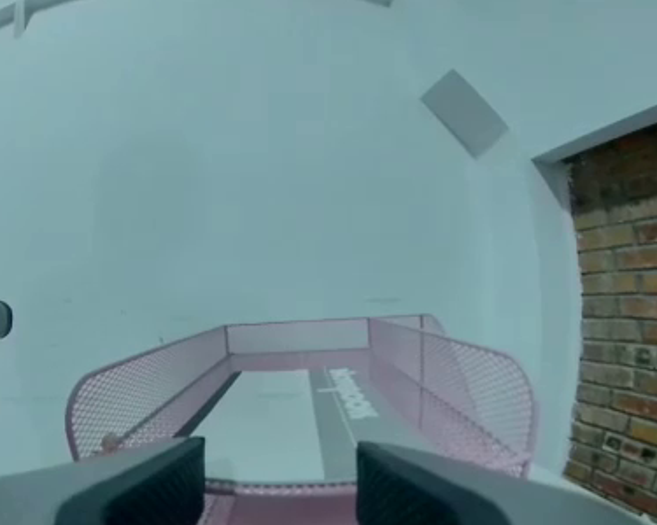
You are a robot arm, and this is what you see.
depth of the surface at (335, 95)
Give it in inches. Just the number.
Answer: 24.5
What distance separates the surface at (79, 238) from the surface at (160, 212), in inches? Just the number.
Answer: 6.9
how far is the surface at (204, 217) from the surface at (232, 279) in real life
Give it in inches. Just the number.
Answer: 5.2
